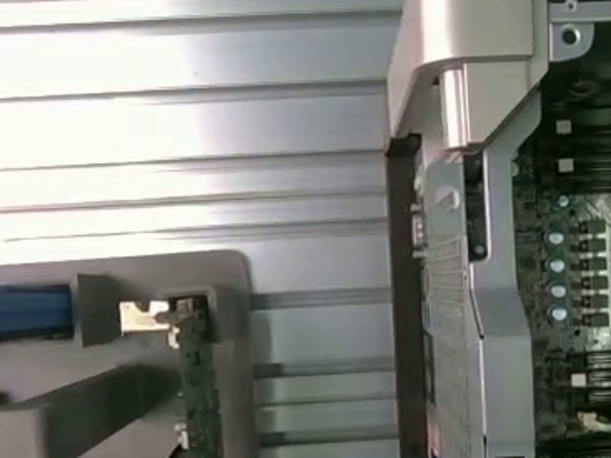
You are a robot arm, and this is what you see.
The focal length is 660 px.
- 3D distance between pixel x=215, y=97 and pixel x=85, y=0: 9 centimetres.
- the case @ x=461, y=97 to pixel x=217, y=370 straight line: 22 centimetres.
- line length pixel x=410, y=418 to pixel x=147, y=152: 21 centimetres.
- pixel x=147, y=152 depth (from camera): 39 centimetres.
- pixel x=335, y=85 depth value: 39 centimetres.
